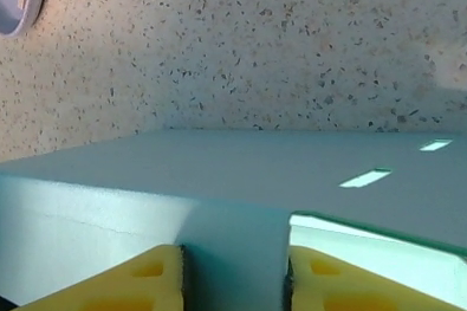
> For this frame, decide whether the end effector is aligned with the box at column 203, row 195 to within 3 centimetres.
Yes
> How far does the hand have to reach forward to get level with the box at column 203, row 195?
0.6 centimetres
